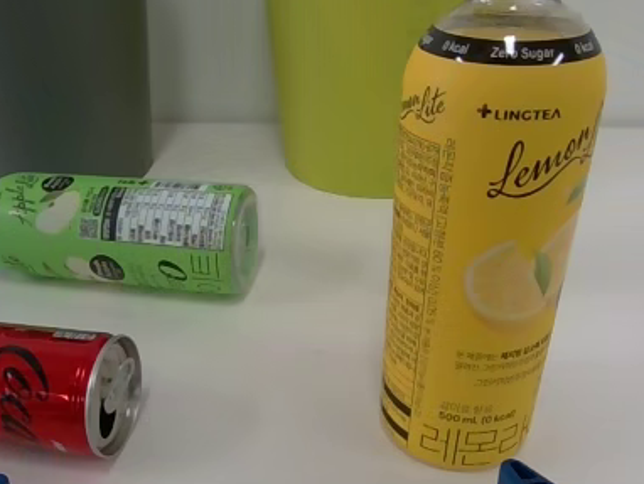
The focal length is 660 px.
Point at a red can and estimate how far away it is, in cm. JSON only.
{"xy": [9, 385], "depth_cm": 26.8}
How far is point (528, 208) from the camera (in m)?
0.206
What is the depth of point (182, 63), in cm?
65.3
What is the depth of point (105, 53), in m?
0.478
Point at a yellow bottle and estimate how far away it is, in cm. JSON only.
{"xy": [488, 243], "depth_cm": 21.4}
